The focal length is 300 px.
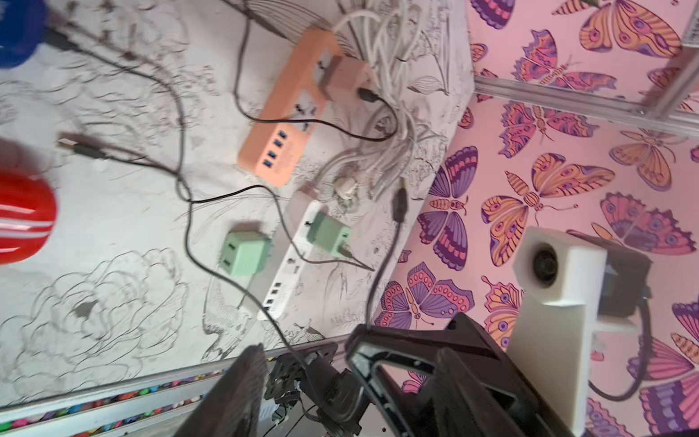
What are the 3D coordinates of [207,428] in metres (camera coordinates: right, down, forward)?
(-0.029, 0.040, 0.064)

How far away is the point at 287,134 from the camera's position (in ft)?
1.00

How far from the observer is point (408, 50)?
1.439 feet

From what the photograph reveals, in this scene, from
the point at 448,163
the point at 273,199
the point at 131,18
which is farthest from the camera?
the point at 448,163

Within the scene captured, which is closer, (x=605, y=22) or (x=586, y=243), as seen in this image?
(x=586, y=243)

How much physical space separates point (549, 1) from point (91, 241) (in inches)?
30.43

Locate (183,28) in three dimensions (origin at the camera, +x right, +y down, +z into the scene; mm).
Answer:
(-128, -138, 223)

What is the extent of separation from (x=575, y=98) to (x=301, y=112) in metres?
0.76

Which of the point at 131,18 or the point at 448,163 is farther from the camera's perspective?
the point at 448,163

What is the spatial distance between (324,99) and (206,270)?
216 millimetres

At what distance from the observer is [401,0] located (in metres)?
0.38

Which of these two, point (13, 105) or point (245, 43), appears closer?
point (13, 105)

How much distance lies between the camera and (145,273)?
0.28 meters

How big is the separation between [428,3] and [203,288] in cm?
52.3

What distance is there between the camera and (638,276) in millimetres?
141

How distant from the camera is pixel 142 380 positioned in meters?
0.32

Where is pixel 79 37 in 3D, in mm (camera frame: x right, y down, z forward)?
(-170, -107, 182)

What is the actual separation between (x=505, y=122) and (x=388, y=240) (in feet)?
1.51

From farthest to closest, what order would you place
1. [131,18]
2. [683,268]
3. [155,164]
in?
[683,268]
[155,164]
[131,18]

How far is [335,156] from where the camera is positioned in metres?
0.44

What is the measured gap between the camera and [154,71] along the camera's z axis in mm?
220

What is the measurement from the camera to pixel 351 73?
0.30 meters

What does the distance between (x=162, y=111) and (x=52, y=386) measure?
8.94 inches
